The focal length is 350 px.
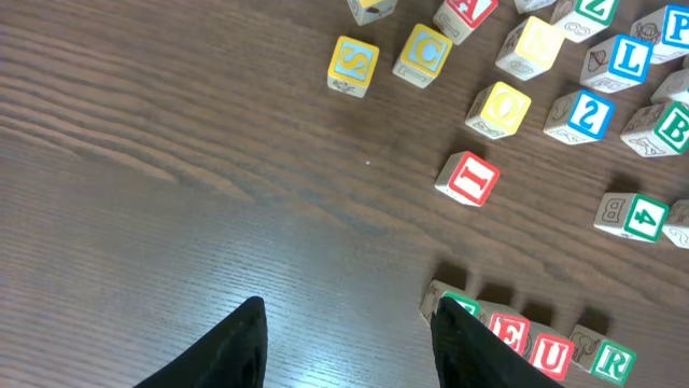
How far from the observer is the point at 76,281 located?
26.4 cm

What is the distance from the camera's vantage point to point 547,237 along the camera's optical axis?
0.287m

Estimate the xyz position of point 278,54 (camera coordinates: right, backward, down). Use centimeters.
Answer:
(-5.3, -26.8, -10.7)

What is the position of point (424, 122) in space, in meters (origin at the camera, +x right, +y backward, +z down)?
(0.062, -0.277, -0.057)

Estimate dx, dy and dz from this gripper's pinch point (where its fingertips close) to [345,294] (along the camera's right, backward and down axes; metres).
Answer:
(-0.001, -0.183, 0.046)

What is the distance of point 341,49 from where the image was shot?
0.793 feet

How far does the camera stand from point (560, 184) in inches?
11.29

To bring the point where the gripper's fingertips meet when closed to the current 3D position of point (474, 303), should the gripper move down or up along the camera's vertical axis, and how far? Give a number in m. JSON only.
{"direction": "down", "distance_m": 0.046}

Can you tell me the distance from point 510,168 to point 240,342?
26.6 cm

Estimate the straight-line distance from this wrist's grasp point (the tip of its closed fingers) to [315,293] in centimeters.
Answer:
18.8

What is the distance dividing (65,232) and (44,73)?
0.119 meters

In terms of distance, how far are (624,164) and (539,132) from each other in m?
0.080

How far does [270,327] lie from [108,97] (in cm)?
21.4

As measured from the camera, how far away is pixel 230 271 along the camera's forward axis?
271mm

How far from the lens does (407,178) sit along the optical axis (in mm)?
278

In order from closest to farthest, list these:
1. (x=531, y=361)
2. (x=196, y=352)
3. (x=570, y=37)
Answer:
(x=196, y=352)
(x=531, y=361)
(x=570, y=37)

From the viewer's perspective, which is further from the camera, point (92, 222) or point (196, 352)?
point (92, 222)

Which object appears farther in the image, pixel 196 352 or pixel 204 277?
pixel 204 277

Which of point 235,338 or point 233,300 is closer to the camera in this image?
point 235,338

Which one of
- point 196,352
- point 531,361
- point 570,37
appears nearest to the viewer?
point 196,352

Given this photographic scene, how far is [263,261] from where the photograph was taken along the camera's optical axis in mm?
273

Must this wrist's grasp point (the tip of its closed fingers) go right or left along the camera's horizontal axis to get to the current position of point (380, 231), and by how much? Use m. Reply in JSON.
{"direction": "right", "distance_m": 0.027}

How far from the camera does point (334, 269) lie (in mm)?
276

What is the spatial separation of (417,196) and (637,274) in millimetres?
203

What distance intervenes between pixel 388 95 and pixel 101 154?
0.223 metres

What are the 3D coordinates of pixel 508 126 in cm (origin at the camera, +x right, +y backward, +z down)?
(11.7, -25.1, -4.9)

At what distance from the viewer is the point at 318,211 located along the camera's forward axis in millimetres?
274
